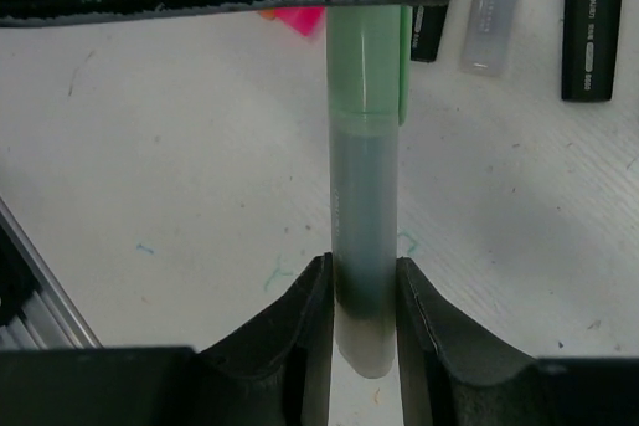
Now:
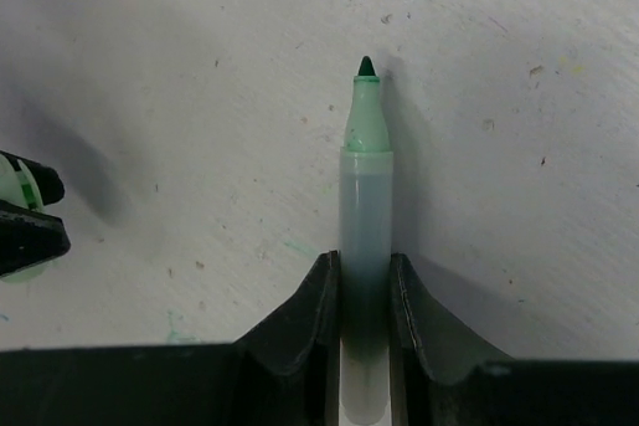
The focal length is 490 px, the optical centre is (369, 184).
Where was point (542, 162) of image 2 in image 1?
[513, 190]
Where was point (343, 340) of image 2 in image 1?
moved
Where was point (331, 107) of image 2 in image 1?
[408, 148]
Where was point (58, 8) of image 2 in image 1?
[254, 68]
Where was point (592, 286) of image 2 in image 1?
[530, 257]
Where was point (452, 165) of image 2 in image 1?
[467, 186]
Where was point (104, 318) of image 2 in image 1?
[230, 256]
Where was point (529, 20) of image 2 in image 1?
[515, 121]
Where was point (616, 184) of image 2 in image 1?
[546, 205]
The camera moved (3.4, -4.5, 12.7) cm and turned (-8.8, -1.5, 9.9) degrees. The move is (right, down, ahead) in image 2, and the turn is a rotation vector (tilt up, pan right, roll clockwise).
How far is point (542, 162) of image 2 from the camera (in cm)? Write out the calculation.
In image 1: (513, 190)
Lens distortion: small
With the camera's turn undone = (513, 190) rotated by (8.8, 1.5, -9.9) degrees = (521, 88)
Parallax in y = 88 - 162 = -74 px
Pixels from centre = 88 - 184 = -96 px
Depth = (focal length · move down - pixels from centre · move ahead) / parallax = (490 · (-4.5) - (-96) · 12.7) / (-74) = (-2205 - (-1219.2)) / (-74) = -985.8 / (-74) = 13.3 cm
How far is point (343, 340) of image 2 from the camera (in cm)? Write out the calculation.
In image 1: it moved, so can't triangulate
Depth by eye ≈ 13.7 cm
